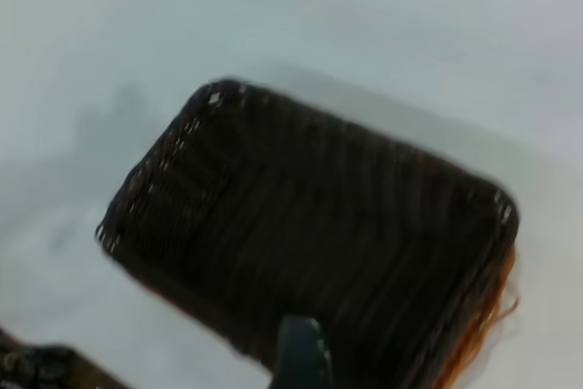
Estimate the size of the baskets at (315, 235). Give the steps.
Physical span: about 32.3 cm
Endpoints: (158, 140), (485, 338)
Span in the image = sqrt((485 - 158)^2 + (338 - 140)^2) = 382 px
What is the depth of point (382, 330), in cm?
58.6
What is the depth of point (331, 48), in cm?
76.0
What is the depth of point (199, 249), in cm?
67.4
